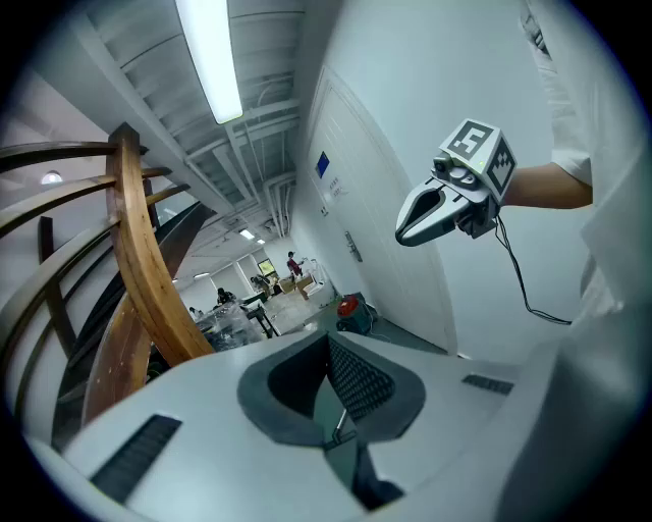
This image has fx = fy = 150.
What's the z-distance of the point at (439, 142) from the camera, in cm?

Its depth is about 42.6 centimeters.

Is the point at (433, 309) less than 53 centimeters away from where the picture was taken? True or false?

false

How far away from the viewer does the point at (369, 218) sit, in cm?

Approximately 111.2 centimeters.

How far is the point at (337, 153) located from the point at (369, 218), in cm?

It comes to 54.5 centimeters.

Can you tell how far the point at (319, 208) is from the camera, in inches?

Depth: 77.1 inches.

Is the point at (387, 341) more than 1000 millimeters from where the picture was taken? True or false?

true

